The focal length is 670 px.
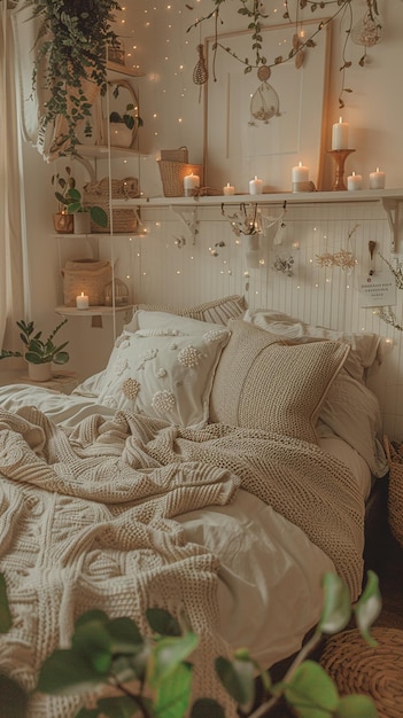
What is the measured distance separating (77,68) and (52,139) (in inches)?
11.9

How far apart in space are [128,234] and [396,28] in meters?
1.45

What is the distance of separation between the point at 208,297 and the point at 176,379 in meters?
0.74

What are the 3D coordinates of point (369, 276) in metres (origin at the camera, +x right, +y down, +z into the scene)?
(0.65, -0.32, 2.61)

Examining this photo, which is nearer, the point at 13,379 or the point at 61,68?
the point at 61,68

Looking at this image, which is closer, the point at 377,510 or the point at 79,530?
the point at 79,530

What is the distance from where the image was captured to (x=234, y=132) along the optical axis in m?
2.86

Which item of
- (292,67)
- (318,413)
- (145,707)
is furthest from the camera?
(292,67)

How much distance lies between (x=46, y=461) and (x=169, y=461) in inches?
13.9

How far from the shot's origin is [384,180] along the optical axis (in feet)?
7.97

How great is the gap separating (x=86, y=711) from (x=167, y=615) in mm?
91

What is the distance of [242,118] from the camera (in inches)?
111

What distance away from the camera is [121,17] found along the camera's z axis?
3.08 metres

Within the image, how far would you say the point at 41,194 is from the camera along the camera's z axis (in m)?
3.32

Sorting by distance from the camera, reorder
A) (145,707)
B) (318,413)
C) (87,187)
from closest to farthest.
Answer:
(145,707)
(318,413)
(87,187)

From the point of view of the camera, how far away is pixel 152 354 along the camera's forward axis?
2.52m

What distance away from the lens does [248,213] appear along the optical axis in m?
2.89

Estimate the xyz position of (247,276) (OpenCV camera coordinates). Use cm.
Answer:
(20, -36, 293)

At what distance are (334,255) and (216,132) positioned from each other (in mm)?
766

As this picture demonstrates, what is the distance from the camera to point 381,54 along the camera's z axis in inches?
97.3

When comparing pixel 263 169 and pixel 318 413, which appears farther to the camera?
pixel 263 169

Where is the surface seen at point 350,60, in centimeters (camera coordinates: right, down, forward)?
(56, -113, 254)

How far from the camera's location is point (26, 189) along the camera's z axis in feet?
10.6
